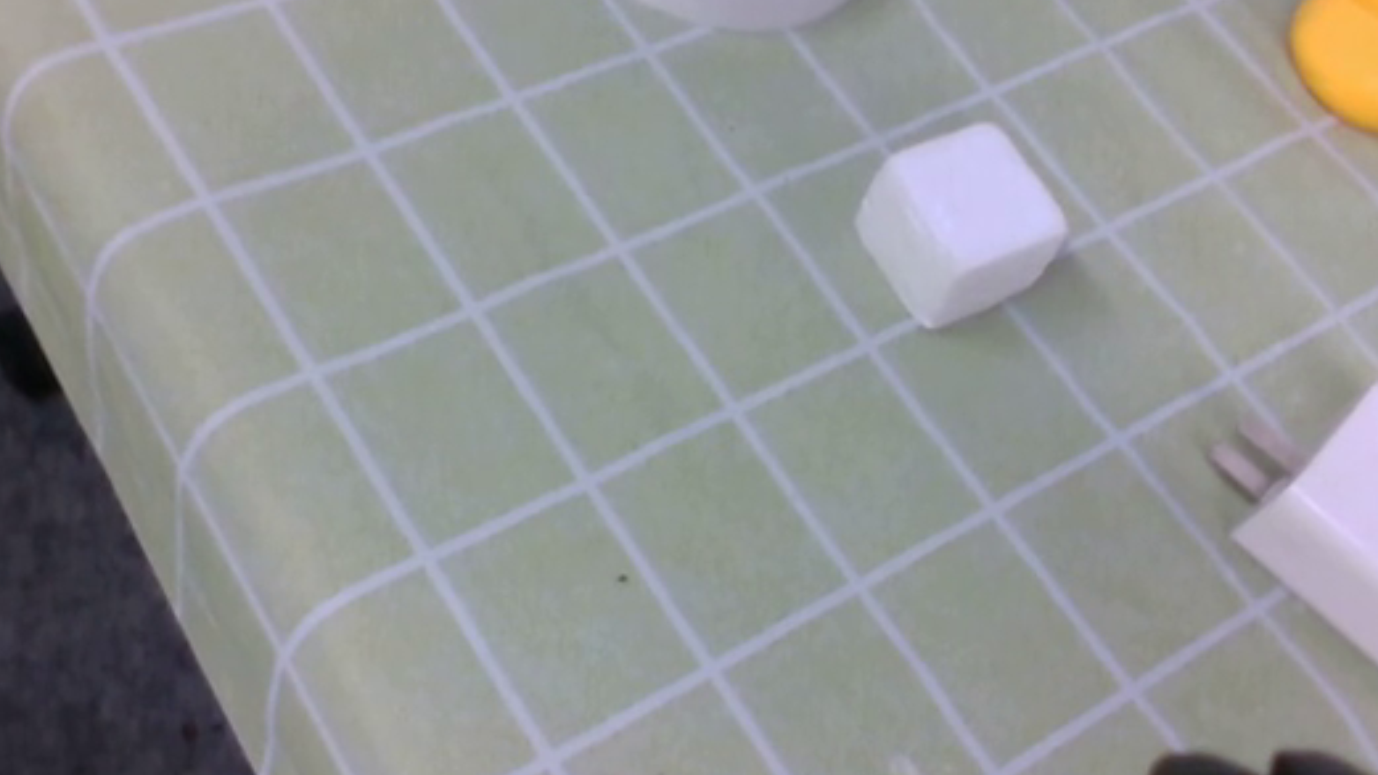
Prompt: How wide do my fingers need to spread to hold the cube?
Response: Approximately 4.2 cm.

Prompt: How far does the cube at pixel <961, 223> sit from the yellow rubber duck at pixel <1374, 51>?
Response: Best guess: 15.9 cm.

